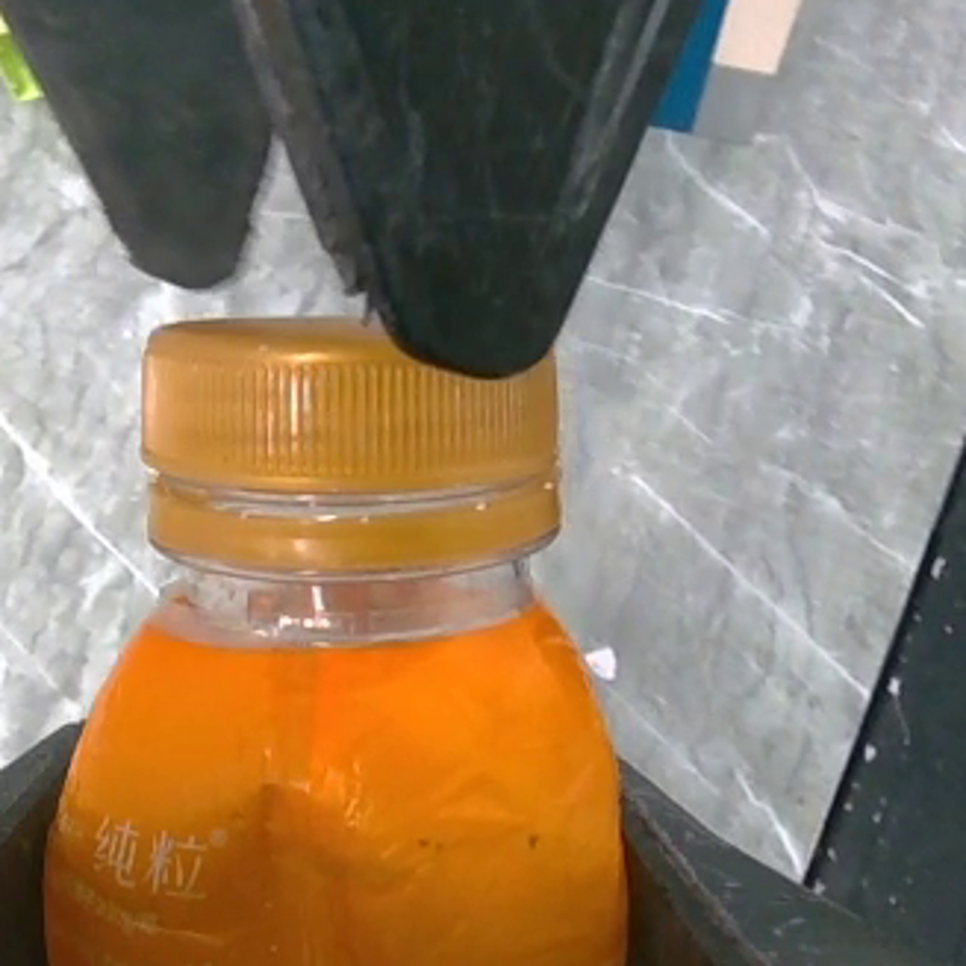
Hey, can you tell me if the cap located at (304, 449) is narrower than 0.009 m? Return a boolean.
False

In image coordinates, must the cap located at (304, 449) move up or down to reach the bottle located at (337, 905)?
Down

Which direction must the cap located at (304, 449) be moved, horizontally, to be centred in the photograph?
Right

Give the horizontal direction the bottle located at (337, 905) has to move in to be centred in the image.
Right

